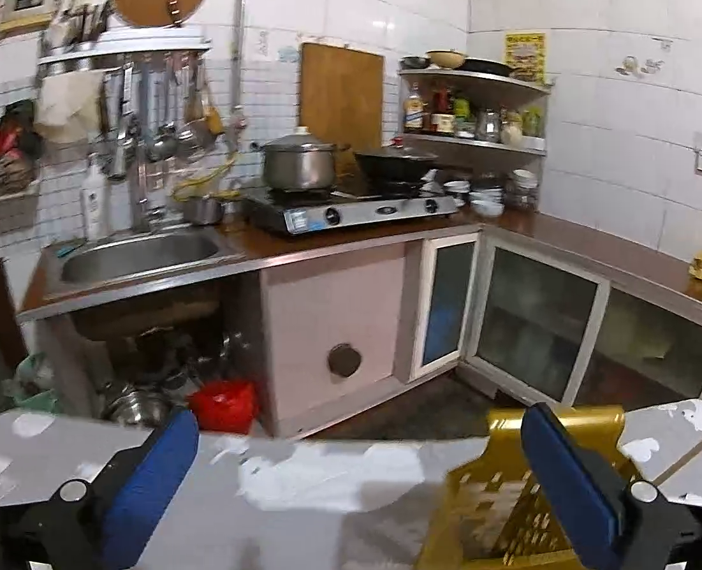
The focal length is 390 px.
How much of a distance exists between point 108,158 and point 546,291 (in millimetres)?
1592

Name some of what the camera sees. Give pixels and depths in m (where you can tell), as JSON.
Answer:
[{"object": "pot", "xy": [300, 168], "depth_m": 1.149}, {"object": "grey table", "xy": [294, 505], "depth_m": 0.314}, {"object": "sink", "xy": [134, 260], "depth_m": 0.937}, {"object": "yellow perforated utensil basket", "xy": [498, 569], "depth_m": 0.154}, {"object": "thin wooden stick", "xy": [692, 453]}]

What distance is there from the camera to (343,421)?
1410mm

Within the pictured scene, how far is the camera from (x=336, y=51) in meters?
1.450

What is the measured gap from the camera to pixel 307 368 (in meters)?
1.236

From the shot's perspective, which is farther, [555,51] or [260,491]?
[555,51]

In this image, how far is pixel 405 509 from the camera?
31.5 cm

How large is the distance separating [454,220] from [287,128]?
0.750 meters

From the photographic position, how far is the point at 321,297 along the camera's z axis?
1.177 meters

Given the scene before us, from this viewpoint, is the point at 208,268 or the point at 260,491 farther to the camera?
the point at 208,268

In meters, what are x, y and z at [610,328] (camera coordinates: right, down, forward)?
(0.880, 0.138, 1.125)

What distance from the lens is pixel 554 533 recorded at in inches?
8.27

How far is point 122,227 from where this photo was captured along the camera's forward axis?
1.201 m

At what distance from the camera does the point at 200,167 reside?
129.4 centimetres

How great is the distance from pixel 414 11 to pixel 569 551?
211.4 cm

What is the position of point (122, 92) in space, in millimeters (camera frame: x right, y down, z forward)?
(-741, -631, 1010)

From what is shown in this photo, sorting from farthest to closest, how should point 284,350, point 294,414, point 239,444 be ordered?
point 294,414, point 284,350, point 239,444

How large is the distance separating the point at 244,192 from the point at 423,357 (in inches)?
36.79
